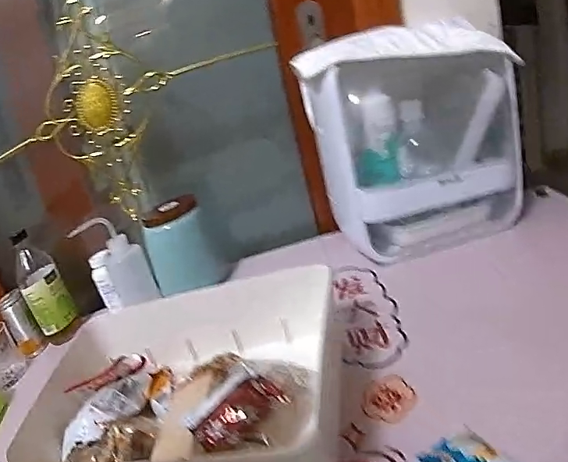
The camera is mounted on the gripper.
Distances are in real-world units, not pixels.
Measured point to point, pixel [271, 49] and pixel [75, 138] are 13.1 in apart.
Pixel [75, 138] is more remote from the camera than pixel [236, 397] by 14.0 in.
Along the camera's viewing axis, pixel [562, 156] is 113.2 in out.
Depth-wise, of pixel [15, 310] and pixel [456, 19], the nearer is pixel [456, 19].
